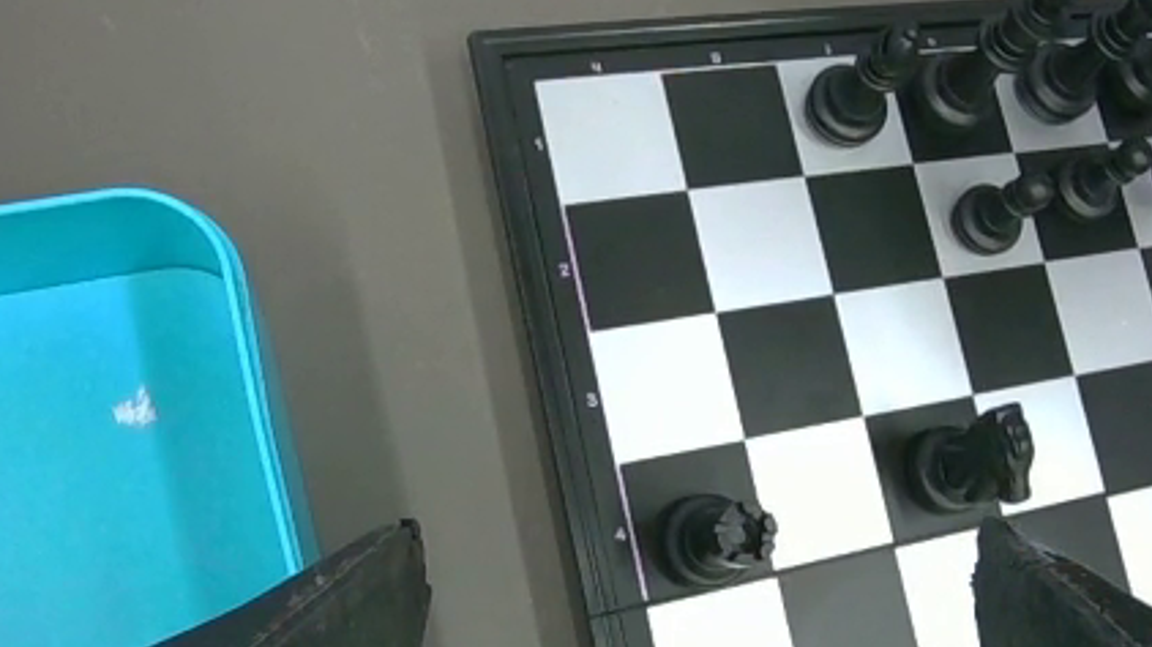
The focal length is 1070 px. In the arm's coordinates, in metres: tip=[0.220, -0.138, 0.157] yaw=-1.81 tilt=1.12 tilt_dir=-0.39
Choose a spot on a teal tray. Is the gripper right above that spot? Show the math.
Teal tray: pixel (50, 416)
Spot straight below the gripper: (544, 605)
Offset right in the picture ~ -0.123 m
Offset up in the picture ~ 0.043 m
Picture right, in the arm's axes = (cos(yaw), sin(yaw)) = (cos(-1.81), sin(-1.81)) = (-0.237, -0.972)
Picture up, in the arm's axes = (-sin(yaw), cos(yaw)) = (0.972, -0.237)
Move = offset right * picture right + offset up * picture up = -0.123 * (-0.237, -0.972) + 0.043 * (0.972, -0.237) = (0.071, 0.109) m
New position = tip + move = (0.220, -0.138) + (0.071, 0.109) = (0.291, -0.029) m
Length of the move = sqrt(0.071**2 + 0.109**2) = 0.130 m
Lined up (within 0.02 m)? 0.130 >= 0.02, so no
